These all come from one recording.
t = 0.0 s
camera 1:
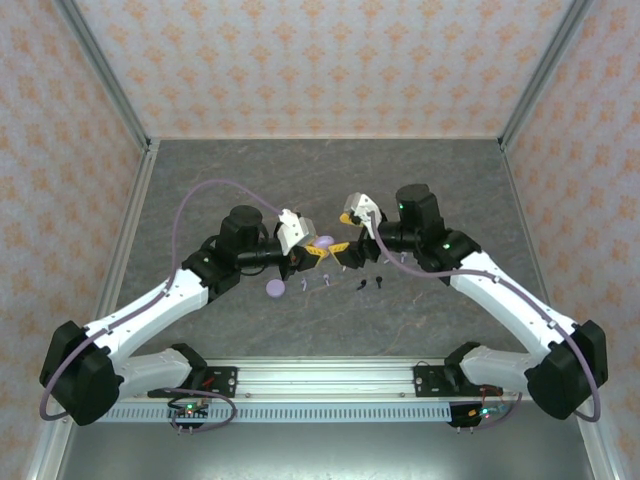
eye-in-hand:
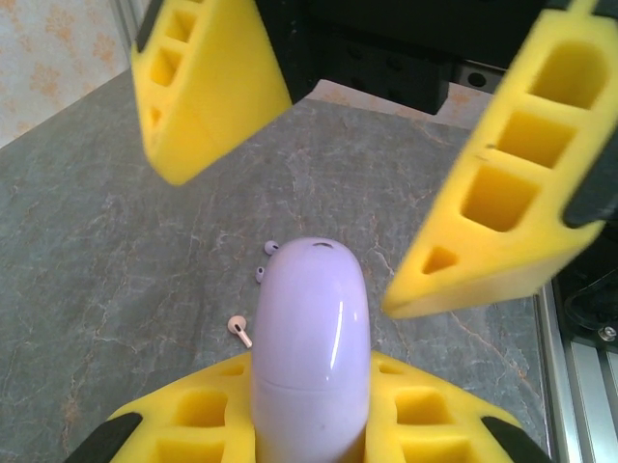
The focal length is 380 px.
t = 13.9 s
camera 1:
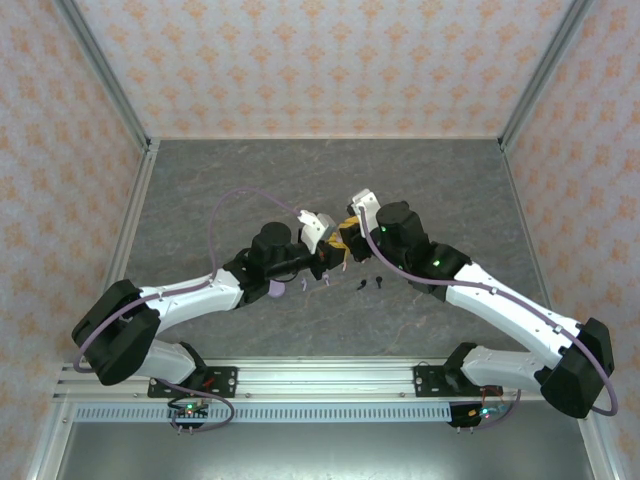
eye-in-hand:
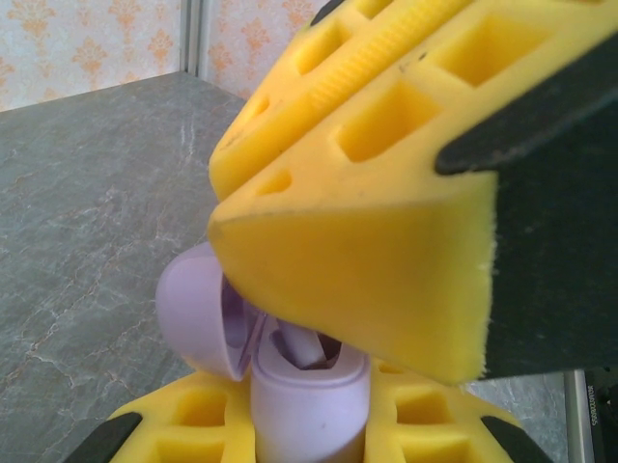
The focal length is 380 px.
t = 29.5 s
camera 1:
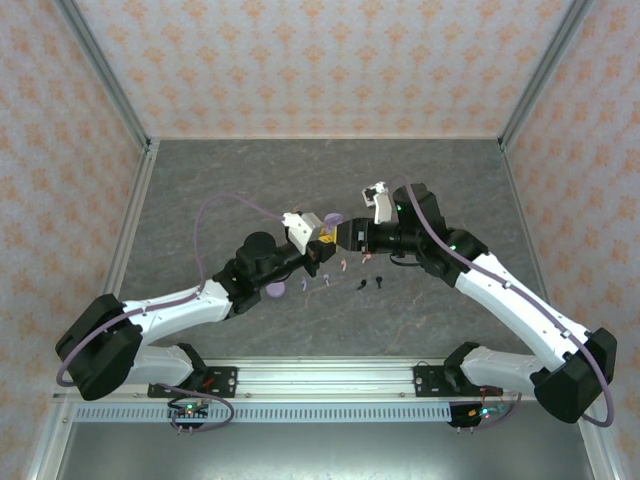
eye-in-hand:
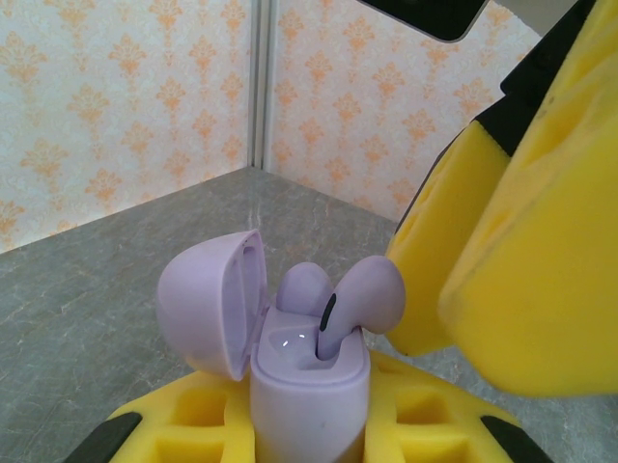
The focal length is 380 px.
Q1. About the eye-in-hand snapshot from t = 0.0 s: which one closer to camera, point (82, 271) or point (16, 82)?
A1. point (82, 271)

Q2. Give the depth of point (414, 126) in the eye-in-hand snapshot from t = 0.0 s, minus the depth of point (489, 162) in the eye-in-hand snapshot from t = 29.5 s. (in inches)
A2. 20.1in

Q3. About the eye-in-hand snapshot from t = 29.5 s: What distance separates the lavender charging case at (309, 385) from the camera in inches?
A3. about 2.3in

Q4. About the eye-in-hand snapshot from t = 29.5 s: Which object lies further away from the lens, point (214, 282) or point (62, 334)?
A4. point (62, 334)

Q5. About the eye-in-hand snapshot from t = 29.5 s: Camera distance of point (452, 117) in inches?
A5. about 23.8in

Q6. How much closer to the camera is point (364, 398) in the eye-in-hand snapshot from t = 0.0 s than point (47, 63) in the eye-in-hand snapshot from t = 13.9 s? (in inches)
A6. 18.2in

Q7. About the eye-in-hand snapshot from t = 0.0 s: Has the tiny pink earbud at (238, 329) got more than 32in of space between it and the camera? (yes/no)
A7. no

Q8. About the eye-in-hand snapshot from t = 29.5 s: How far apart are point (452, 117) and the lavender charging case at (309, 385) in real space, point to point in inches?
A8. about 24.8in

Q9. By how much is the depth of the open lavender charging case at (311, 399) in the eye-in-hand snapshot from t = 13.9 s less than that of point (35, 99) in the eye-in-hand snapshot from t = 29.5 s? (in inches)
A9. 16.7in

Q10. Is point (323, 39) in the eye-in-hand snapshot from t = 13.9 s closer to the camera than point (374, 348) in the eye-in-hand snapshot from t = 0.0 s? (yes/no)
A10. yes

